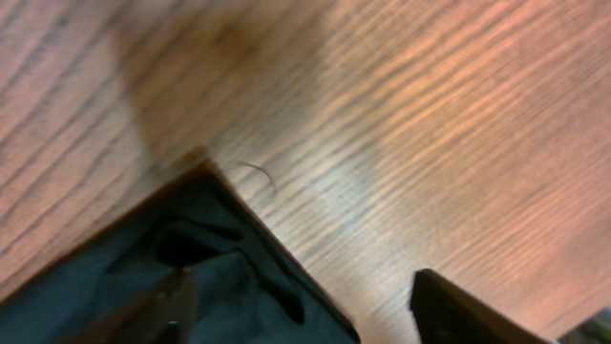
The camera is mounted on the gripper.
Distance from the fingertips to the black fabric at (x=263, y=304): 5 in.
